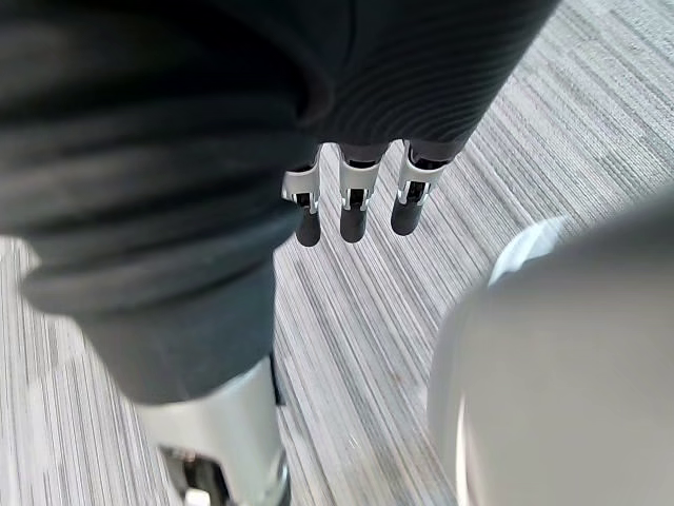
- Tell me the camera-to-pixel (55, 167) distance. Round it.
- 5 centimeters.
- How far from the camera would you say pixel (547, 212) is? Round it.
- 49 centimeters.
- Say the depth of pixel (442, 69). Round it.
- 6 centimeters.
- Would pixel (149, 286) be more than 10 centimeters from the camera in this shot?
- Nope.
